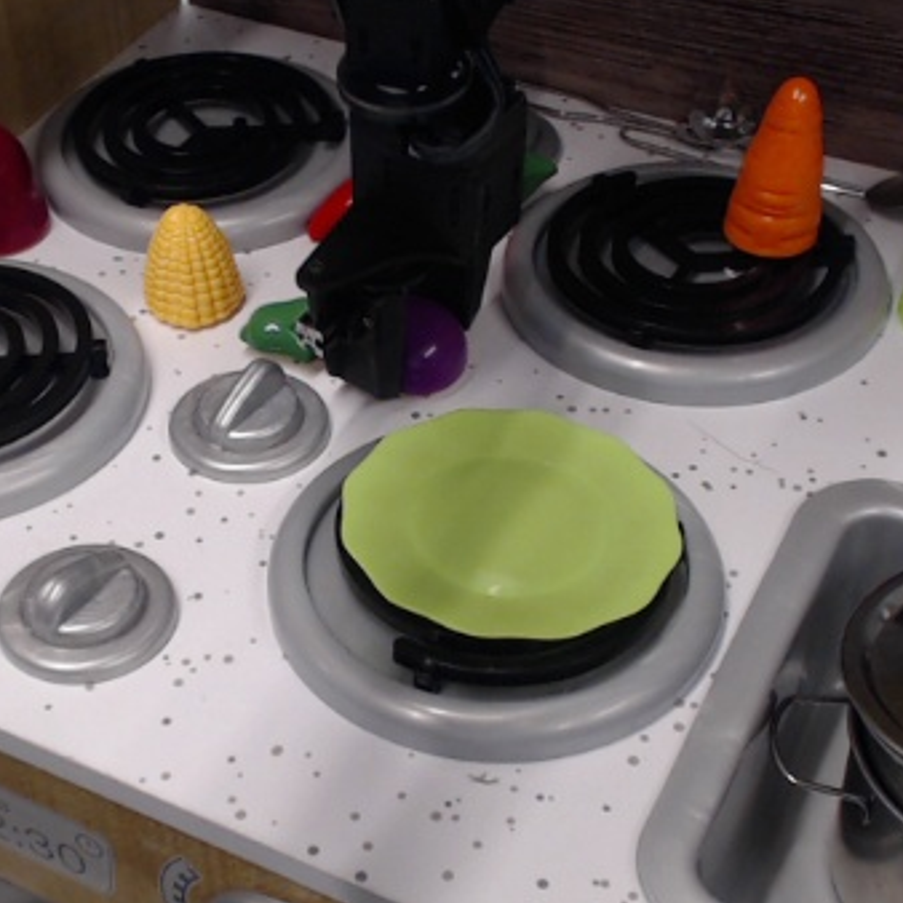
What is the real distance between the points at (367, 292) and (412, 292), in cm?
7.2
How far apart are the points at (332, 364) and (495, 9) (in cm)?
12.8
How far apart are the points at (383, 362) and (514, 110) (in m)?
0.092
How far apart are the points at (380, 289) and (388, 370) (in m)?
0.031
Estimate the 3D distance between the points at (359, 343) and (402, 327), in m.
0.015
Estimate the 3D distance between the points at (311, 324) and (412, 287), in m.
0.081
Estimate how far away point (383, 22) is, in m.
0.455
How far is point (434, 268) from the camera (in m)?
0.557
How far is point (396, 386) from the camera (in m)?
0.536
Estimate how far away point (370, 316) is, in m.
0.504
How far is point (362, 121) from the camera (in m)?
0.481
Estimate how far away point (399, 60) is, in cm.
46.2
